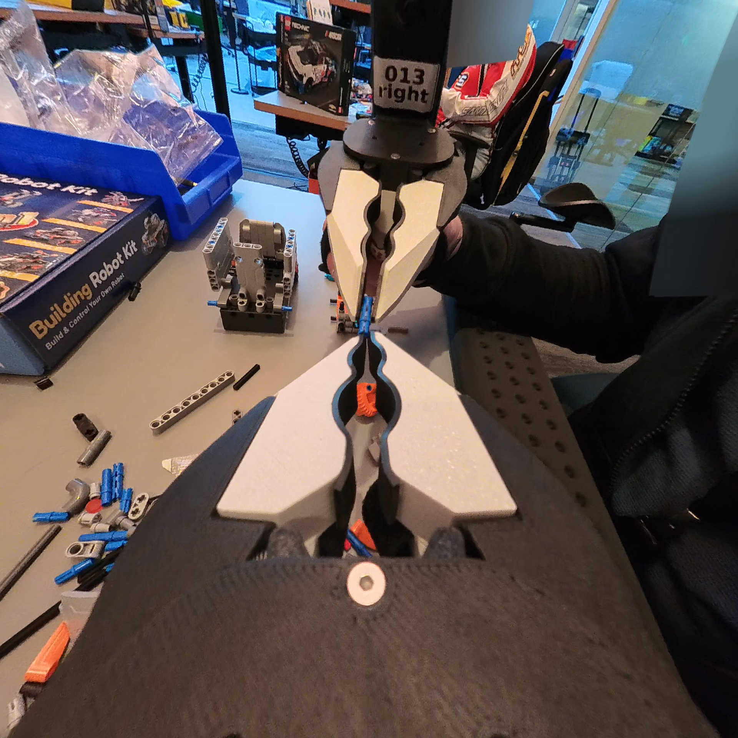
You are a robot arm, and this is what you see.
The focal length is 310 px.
Q: does pixel column 307, row 173 sit further than 3 m away from the lens
(Y/N)
A: N
Q: So which is further, pixel column 80, row 356 or pixel column 667, row 65? Tell me briefly.
A: It's pixel column 667, row 65.
Q: For this photo, is pixel column 612, row 120 or pixel column 231, row 525 closer to the camera? Tell me briefly.
A: The nearer one is pixel column 231, row 525.
Q: Relative to the camera, is pixel column 10, row 463 nearer than pixel column 430, row 635? (Y/N)
A: N
Q: Tell me how far it is between pixel column 231, row 525 and pixel column 612, row 120. Measure in metres. Tell me briefly.
A: Best guess: 4.742 m.
Q: Compute the norm of the vector from pixel column 307, row 173 to pixel column 667, row 65. Measure in metres. Tell me briefly.
A: ~3.321 m
